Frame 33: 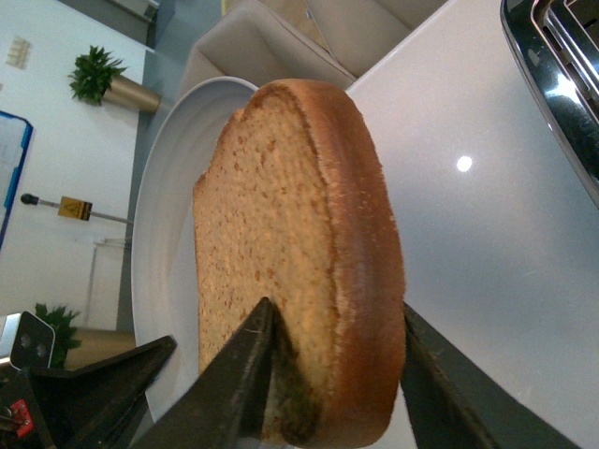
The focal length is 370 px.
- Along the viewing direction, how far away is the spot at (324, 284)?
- 7.7 centimeters.
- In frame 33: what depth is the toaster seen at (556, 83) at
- 20.5 centimeters.
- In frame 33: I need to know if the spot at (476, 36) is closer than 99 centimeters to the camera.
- Yes.
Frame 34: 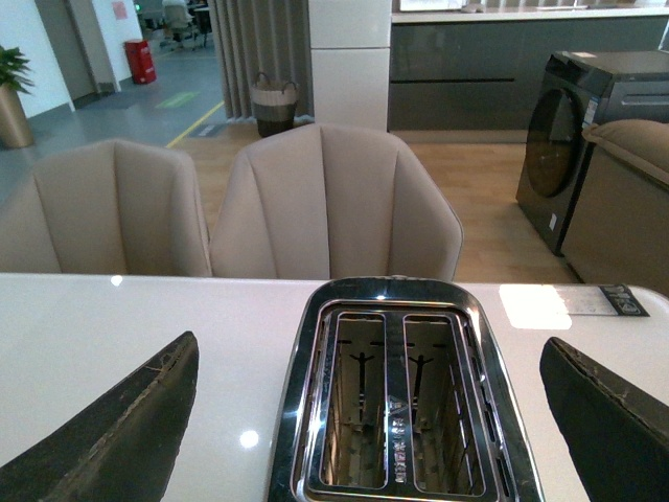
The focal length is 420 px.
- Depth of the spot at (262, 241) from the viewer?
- 85.0 centimeters.
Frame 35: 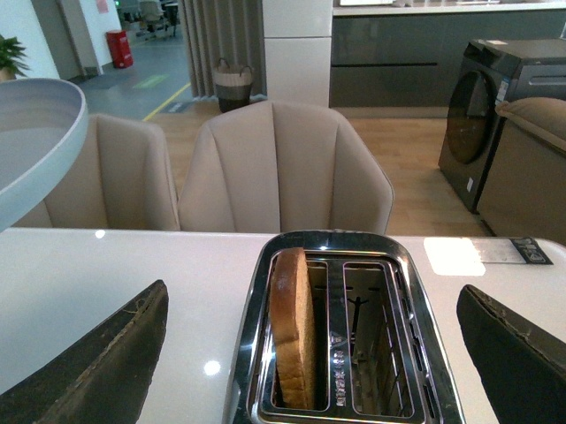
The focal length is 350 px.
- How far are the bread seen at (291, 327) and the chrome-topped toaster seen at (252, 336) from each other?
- 4.7 centimeters.
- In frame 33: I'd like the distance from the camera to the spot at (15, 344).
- 24.2 centimeters.
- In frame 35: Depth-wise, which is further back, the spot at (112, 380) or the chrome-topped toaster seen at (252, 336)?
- The chrome-topped toaster seen at (252, 336).
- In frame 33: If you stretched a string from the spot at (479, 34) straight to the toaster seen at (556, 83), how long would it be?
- 33.1 centimeters.
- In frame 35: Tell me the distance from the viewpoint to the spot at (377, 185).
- 81.9 centimeters.
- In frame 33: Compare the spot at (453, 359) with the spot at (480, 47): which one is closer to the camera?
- The spot at (453, 359).
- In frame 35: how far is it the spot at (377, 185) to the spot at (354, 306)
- 50.1 centimeters.
